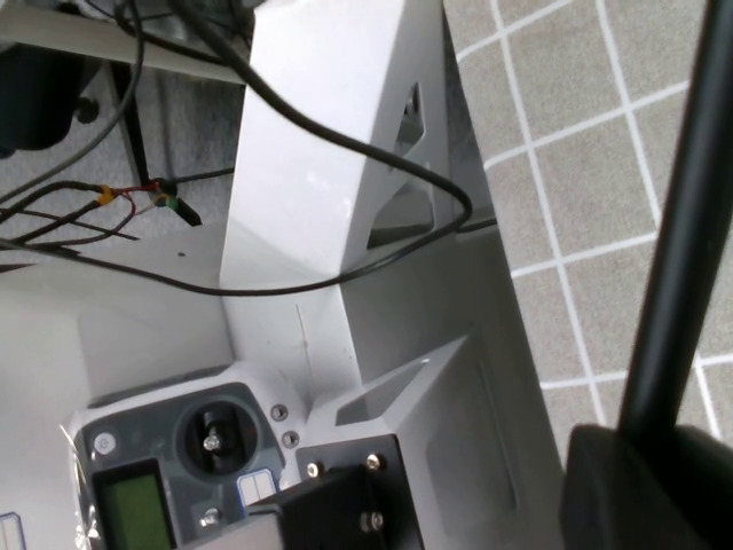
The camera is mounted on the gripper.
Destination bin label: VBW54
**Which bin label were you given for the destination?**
VBW54

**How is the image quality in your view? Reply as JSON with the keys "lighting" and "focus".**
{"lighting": "bright enough to see clearly, with some darker areas", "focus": "somewhat soft, with the dark object at the lower right blurry"}

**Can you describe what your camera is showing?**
I see white and grey equipment with a small greenish screen and a dark knob, loose black cables running across it, and a grey surface with a white grid on the right.

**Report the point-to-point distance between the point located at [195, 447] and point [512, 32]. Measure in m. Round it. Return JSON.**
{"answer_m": 0.30}

